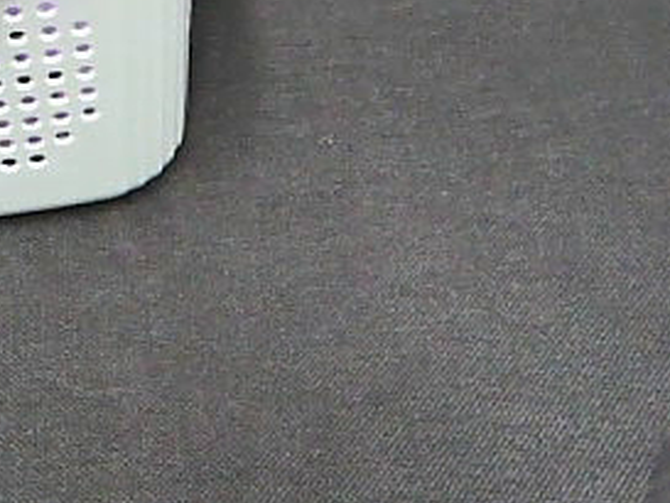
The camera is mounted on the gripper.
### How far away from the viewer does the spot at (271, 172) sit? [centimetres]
43.4 cm

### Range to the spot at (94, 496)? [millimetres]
355 mm

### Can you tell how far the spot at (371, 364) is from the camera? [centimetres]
38.9 cm

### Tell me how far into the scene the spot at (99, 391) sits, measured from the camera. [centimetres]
37.5 cm

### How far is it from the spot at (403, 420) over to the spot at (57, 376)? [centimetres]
10.9 cm

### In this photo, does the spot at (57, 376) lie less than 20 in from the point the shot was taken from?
yep

